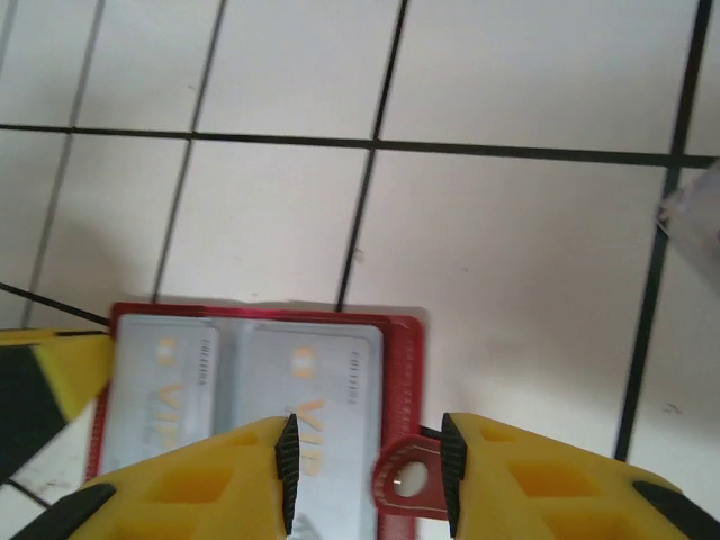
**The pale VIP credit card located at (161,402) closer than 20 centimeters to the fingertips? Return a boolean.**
true

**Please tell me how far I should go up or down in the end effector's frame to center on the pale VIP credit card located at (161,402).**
down by 6.3 centimeters

